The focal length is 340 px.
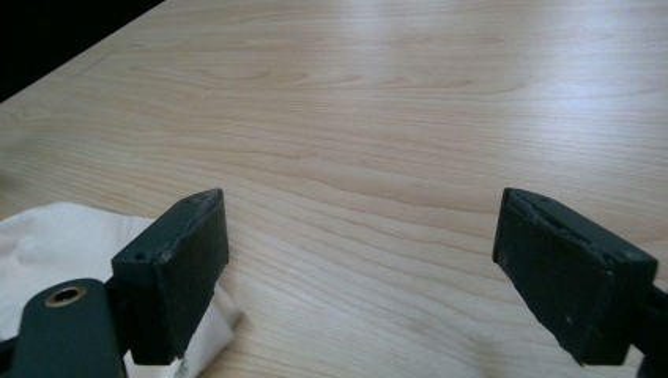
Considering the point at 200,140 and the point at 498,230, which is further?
the point at 200,140

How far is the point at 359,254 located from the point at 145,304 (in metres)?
0.113

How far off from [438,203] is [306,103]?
5.52 inches

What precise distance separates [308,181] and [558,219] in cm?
14.9

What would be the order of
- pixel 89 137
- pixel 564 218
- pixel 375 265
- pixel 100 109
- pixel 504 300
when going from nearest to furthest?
pixel 564 218, pixel 504 300, pixel 375 265, pixel 89 137, pixel 100 109

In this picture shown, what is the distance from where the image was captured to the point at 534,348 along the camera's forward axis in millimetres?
123

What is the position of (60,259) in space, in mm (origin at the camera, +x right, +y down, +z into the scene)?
(-164, 42, 204)

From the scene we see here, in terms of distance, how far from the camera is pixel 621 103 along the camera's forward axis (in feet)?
0.625

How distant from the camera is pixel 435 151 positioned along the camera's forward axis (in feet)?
0.654

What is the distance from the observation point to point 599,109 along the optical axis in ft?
0.628

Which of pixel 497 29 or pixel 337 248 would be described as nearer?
pixel 337 248

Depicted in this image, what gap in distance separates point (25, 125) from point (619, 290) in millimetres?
507

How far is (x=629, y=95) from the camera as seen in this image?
19.3 centimetres

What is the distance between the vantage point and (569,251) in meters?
0.068

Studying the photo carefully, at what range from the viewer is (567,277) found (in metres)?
0.069

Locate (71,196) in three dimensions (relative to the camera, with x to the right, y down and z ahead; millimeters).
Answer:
(-200, 6, 259)

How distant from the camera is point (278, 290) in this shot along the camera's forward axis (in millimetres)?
163

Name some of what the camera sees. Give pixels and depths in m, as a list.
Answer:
- sock (62, 237): 0.212 m
